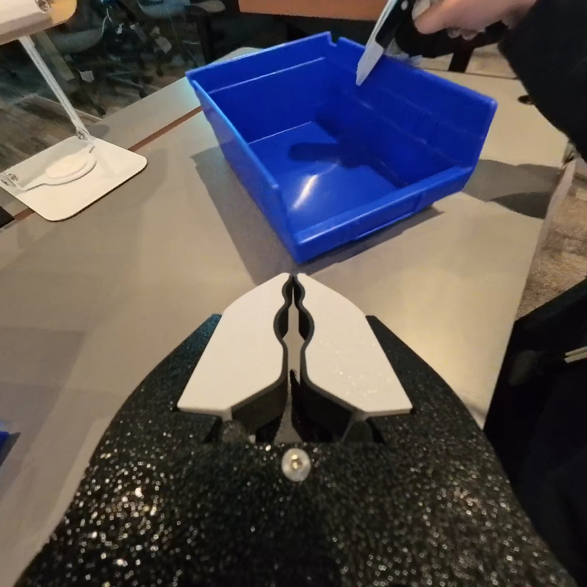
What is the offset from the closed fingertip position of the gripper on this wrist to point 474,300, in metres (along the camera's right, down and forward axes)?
(0.168, 0.015, 0.085)

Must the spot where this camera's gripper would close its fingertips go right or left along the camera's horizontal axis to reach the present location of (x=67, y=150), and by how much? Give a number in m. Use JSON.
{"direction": "left", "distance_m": 0.401}

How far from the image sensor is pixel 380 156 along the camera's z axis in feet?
1.126

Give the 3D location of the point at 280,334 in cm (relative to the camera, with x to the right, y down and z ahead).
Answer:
(-0.5, 1.6, 9.8)

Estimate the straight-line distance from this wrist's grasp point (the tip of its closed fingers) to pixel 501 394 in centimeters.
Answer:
17.8

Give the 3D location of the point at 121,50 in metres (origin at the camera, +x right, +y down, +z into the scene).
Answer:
(-1.859, -2.626, 2.666)

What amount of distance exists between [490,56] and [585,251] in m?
1.346

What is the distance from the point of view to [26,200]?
36.7cm

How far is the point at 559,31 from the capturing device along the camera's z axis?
203mm

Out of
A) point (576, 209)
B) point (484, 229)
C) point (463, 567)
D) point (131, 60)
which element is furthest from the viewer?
point (131, 60)

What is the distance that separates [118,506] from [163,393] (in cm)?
2.6

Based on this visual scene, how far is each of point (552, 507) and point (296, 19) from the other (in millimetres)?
905

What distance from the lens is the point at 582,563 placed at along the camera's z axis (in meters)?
0.103

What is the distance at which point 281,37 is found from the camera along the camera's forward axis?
3.824 ft

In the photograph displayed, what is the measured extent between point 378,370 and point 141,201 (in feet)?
1.305

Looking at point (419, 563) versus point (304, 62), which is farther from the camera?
point (304, 62)

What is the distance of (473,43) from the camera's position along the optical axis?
284mm

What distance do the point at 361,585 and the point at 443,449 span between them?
0.104ft

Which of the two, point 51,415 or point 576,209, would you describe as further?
point 576,209

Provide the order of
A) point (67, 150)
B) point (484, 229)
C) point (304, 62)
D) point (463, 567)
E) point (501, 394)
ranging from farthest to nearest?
point (67, 150), point (304, 62), point (484, 229), point (501, 394), point (463, 567)

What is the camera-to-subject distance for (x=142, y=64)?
267.8 cm

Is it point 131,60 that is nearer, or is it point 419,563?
point 419,563

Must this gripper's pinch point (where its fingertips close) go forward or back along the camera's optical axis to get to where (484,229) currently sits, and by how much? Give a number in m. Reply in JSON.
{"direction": "forward", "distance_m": 0.128}

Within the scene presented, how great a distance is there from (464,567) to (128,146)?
0.592 m

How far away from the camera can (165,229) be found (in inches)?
12.44

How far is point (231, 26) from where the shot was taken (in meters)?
1.074

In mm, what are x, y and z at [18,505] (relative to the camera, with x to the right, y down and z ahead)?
(-196, 151, 175)
